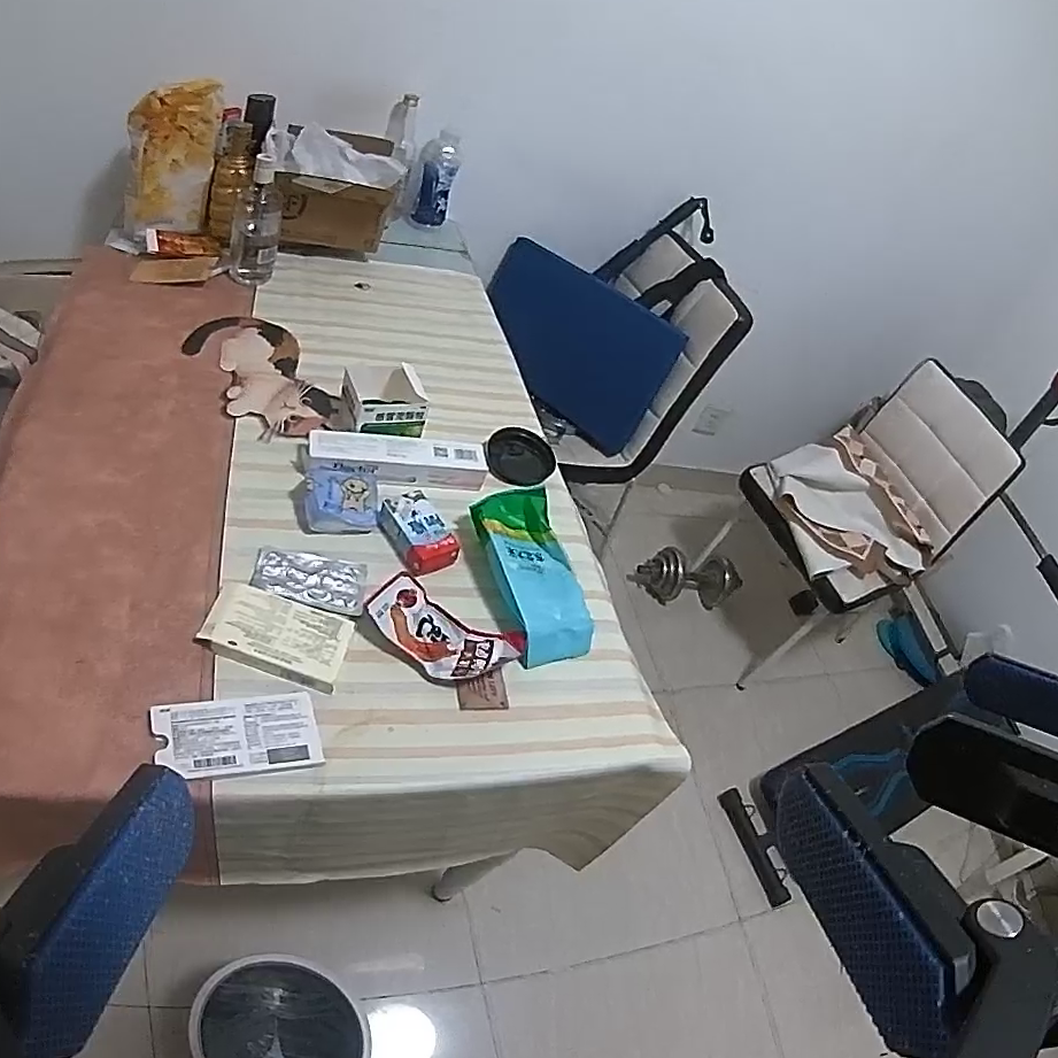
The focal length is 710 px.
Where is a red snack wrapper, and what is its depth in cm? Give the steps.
Location: (434, 635)
Opposite edges: (367, 596), (491, 674)
Size in pixels = sqrt((491 - 367)^2 + (674 - 596)^2) = 146 px
Actual size ≈ 14.6 cm
Depth = focal length * actual size / size in pixels = 710 * 14.6 / 146 = 71.0 cm
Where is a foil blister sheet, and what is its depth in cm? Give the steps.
Location: (310, 578)
Opposite edges: (255, 563), (365, 595)
Size in pixels = sqrt((365 - 255)^2 + (595 - 563)^2) = 115 px
Actual size ≈ 12.1 cm
Depth = focal length * actual size / size in pixels = 710 * 12.1 / 115 = 74.7 cm
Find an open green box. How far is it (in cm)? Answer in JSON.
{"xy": [391, 400], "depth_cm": 86.1}
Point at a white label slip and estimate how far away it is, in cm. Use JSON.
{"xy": [239, 733], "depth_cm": 58.1}
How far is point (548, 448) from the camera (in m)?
0.94
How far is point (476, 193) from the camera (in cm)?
135.8
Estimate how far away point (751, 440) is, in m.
2.15
